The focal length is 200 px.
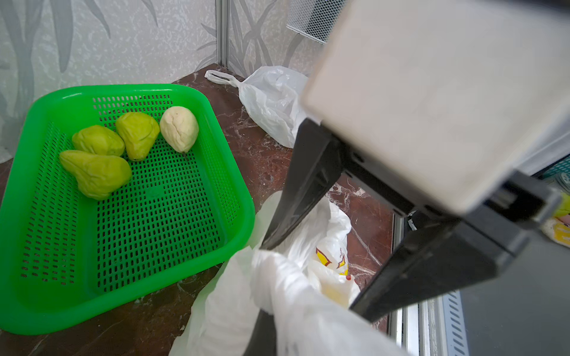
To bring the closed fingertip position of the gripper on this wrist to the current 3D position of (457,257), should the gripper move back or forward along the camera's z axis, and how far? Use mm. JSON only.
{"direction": "back", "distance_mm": 20}

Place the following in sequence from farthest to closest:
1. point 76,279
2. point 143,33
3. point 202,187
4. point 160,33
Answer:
point 160,33 → point 143,33 → point 202,187 → point 76,279

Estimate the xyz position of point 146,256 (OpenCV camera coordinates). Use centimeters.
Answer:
(-21.4, 11.6, 31.1)

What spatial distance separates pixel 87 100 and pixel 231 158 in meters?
0.290

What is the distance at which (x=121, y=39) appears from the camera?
459 mm

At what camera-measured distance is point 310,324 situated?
0.060m

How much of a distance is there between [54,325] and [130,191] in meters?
0.227

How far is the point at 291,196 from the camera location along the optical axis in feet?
0.368

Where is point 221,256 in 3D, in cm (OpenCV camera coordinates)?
(-7.8, 9.4, 25.1)

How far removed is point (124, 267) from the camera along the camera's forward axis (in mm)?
294

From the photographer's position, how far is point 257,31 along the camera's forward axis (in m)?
0.678

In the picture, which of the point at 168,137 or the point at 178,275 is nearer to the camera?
the point at 178,275

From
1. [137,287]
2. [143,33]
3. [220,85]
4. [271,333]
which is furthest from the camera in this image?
[220,85]

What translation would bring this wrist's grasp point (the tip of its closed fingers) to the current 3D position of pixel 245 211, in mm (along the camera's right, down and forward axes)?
(-56, -2, 198)

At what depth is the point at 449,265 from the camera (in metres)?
0.078

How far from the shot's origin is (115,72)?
1.564 feet

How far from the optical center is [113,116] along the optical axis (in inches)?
15.98

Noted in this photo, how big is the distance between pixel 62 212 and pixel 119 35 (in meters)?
0.392

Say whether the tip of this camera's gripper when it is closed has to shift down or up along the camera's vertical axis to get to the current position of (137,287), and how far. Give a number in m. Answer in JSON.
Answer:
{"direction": "down", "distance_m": 0.059}

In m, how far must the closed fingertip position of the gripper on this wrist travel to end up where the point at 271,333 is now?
0.032

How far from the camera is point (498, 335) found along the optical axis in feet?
1.216

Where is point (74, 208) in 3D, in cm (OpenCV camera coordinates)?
(-32.3, 4.5, 30.7)

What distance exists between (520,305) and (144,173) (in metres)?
0.817

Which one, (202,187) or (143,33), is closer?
(202,187)

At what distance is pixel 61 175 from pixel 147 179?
0.112m

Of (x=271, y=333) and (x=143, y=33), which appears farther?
(x=143, y=33)

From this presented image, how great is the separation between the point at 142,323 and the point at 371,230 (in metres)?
0.430
